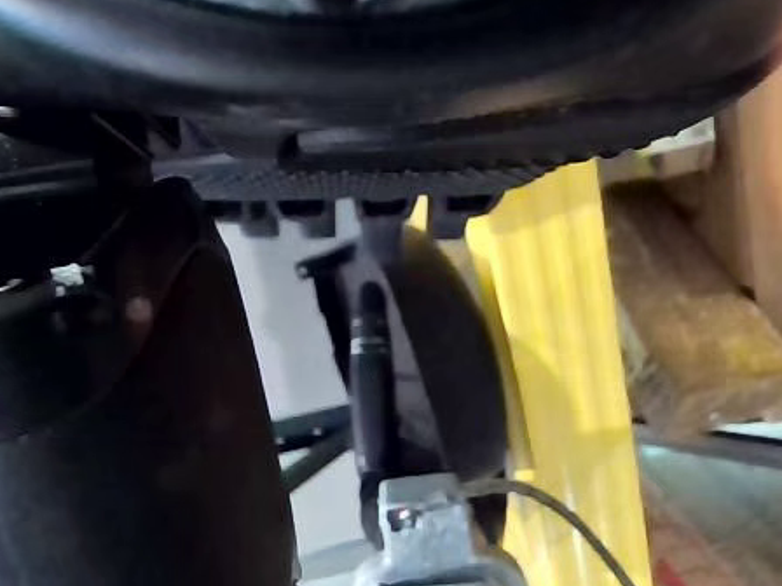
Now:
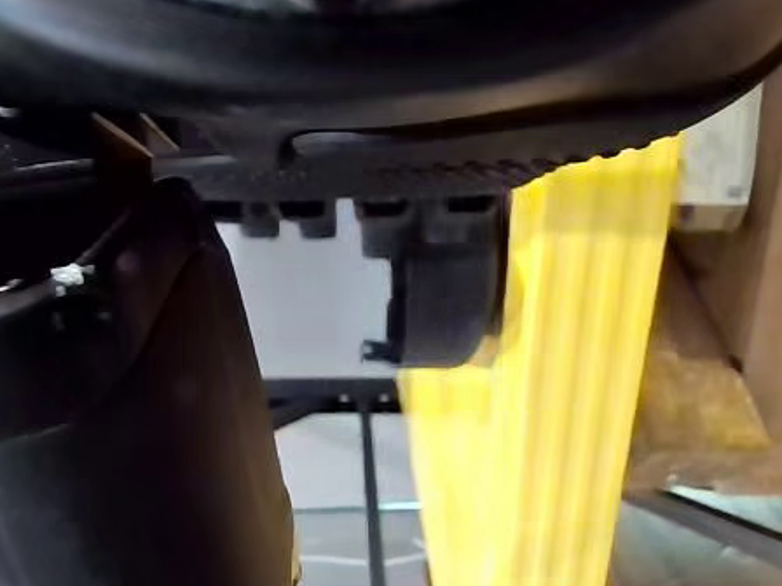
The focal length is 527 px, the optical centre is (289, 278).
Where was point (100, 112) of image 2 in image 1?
on the gripper
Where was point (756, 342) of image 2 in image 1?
[760, 267]
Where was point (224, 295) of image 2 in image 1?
on the gripper
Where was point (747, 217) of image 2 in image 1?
[718, 152]
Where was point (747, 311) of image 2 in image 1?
[743, 240]
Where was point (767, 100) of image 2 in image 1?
hidden
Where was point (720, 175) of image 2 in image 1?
hidden
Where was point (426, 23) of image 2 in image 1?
on the gripper
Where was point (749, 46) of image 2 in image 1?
on the gripper
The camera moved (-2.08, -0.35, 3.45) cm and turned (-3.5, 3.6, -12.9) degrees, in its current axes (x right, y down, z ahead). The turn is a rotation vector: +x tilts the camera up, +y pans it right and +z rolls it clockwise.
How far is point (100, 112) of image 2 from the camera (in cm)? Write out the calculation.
Match in image 1: it moves with the camera, so can't triangulate
Estimated depth ≈ 6.0 cm
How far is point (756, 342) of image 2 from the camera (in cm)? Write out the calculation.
Match in image 1: (760, 267)
Lens distortion: small
With the camera's turn undone = (760, 267) rotated by (3.5, -3.6, 12.9) degrees = (697, 333)
Shift in x = 697 − 756 = -59 px
Pixels from centre = 697 − 289 = 408 px
Depth = (focal length × move right − pixels from centre × move ahead) ÷ shift = (527 × (-2.08) − 408 × 3.45) ÷ (-59) = (-1096.16 − 1407.6) ÷ (-59) = -2503.76 ÷ (-59) = 42.4 cm
